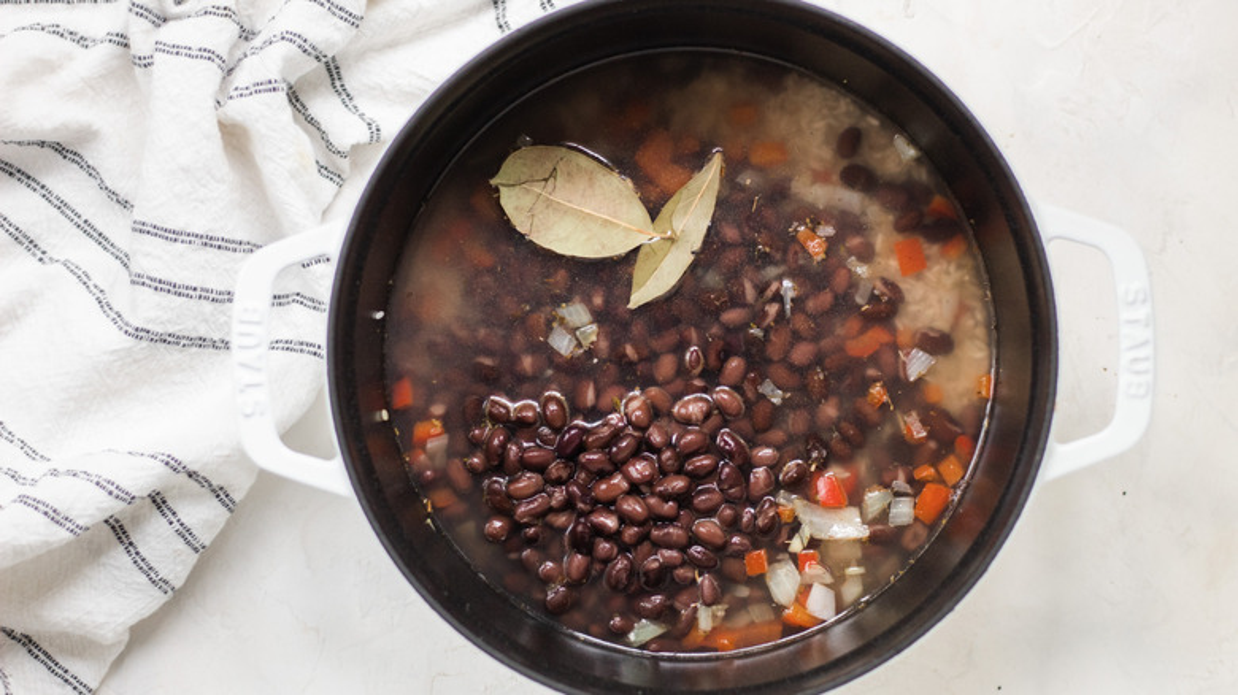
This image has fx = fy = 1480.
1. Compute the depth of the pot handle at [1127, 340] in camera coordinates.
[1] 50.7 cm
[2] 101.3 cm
1
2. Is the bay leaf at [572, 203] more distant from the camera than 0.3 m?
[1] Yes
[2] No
1
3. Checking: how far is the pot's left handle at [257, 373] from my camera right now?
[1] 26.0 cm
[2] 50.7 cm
2
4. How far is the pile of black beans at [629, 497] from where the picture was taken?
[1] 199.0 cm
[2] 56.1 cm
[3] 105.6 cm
2
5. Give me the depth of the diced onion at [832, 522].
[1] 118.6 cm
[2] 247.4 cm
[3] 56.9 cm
3
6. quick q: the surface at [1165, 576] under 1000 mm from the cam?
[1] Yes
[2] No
1
